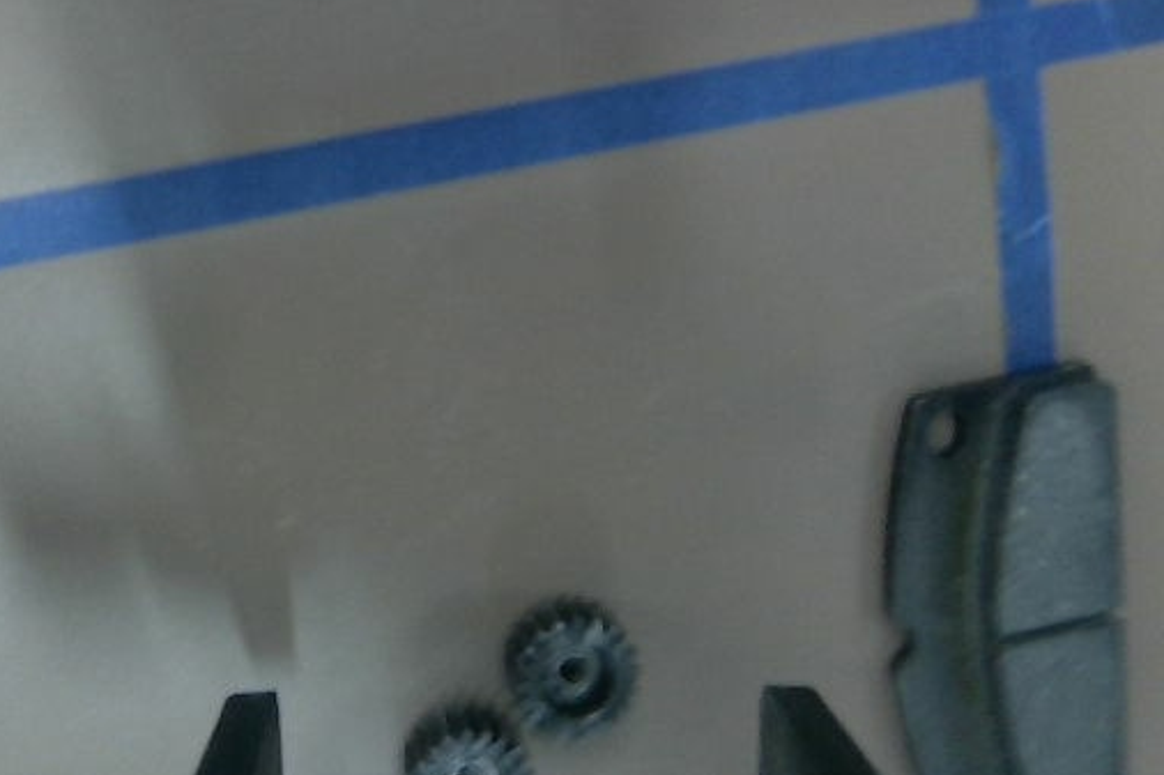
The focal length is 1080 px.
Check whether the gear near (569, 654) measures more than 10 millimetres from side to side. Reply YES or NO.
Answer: YES
